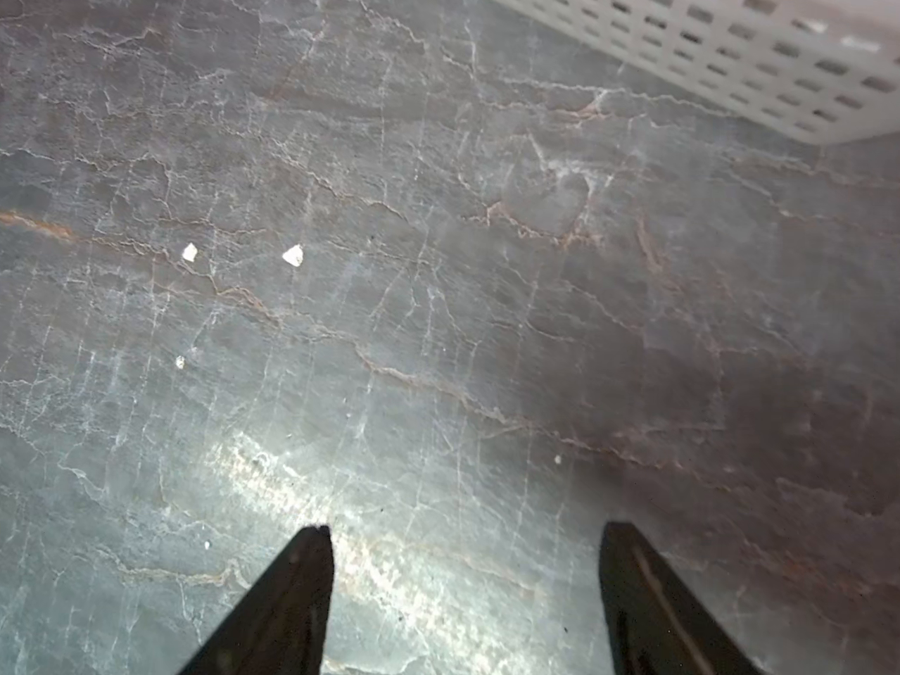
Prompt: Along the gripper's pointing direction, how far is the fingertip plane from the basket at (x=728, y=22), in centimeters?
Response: 6.6 cm.

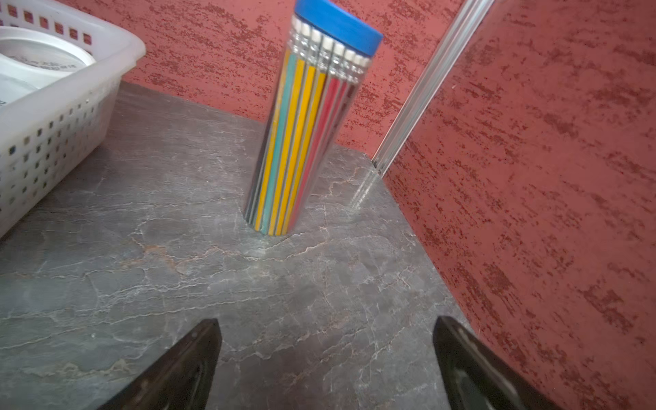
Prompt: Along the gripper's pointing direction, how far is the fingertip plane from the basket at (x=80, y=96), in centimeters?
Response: 9.1 cm.

